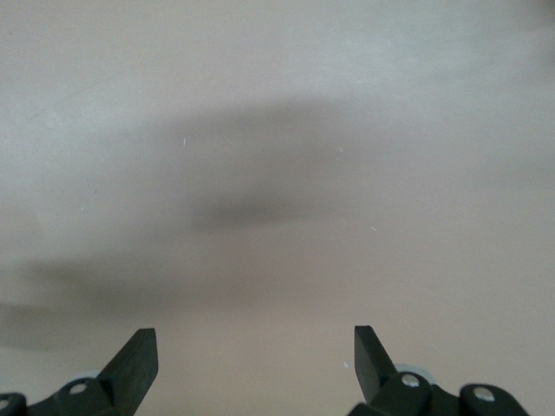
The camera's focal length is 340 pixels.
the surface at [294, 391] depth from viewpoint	0.53 m
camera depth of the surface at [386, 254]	0.43 m
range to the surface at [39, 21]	0.39 m
